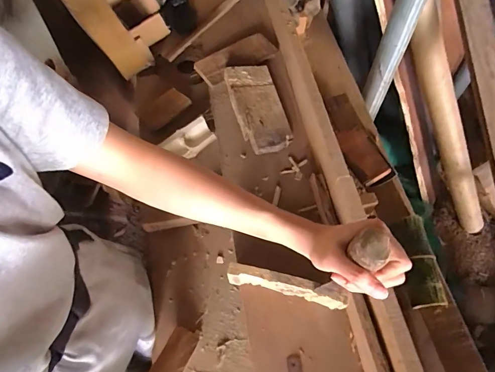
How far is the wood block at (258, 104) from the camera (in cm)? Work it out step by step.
Endpoints: (242, 66), (274, 152)
True span ≈ 19.2 cm
Span in the image = √((274 − 242)² + (152 − 66)²) = 92 px
Focal length ≈ 340 px
Depth = focal length × true span / span in the image = 340 × 19.2 / 92 = 71.0 cm
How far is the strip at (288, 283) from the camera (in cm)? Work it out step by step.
Endpoints: (227, 271), (349, 301)
True span ≈ 18.9 cm
Span in the image = √((349 − 227)² + (301 − 271)²) = 126 px
Depth = focal length × true span / span in the image = 340 × 18.9 / 126 = 51.0 cm
